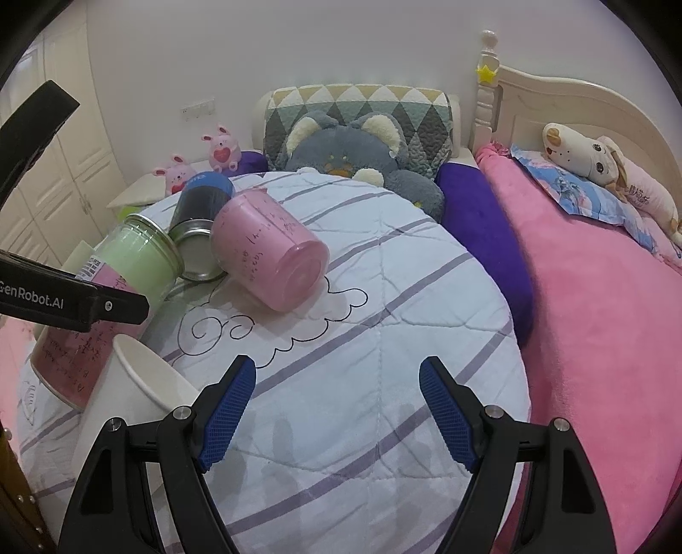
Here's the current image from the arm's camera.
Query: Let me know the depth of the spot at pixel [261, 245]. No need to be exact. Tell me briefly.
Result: 15 cm or so.
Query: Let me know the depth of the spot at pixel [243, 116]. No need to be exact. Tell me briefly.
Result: 96 cm or so.
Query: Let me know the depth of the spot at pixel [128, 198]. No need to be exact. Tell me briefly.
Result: 105 cm or so.
